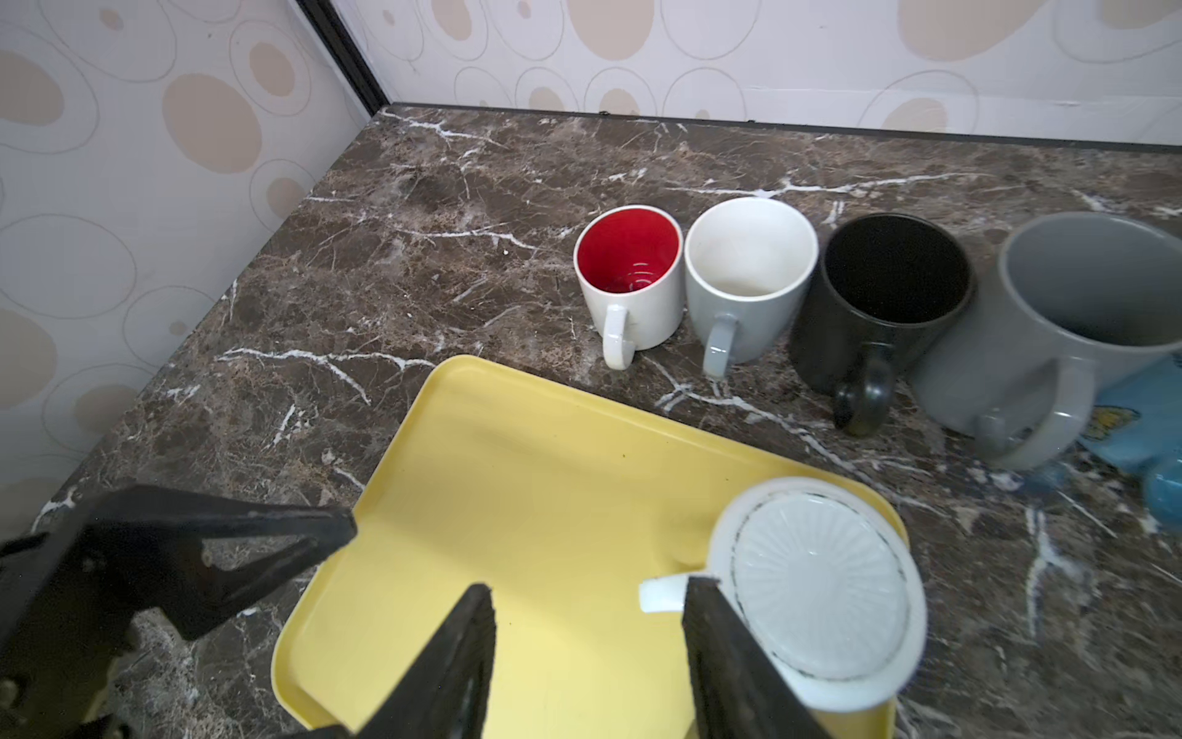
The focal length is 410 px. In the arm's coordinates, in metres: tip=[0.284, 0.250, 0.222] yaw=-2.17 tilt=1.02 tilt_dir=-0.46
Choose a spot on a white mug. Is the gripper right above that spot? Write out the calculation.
White mug: at (820, 589)
Going straight down, the gripper lands at: (646, 615)
Error right in the image ≈ 0.081 m
Error up in the image ≈ 0.008 m
Image right, in the arm's axes = (cos(yaw), sin(yaw)) = (cos(-2.17), sin(-2.17)) = (-0.564, -0.826)
Image up, in the arm's axes = (-sin(yaw), cos(yaw)) = (0.826, -0.564)
Move = error right × image right + error up × image up = 0.081 × (-0.564, -0.826) + 0.008 × (0.826, -0.564) = (-0.039, -0.071) m
Goal = tip + move = (0.284, 0.250) + (-0.039, -0.071) = (0.245, 0.179) m
Length of the move = √((-0.039)² + (-0.071)²) = 0.081 m
Lined up (within 0.02 m)? 0.081 ≥ 0.02, so no
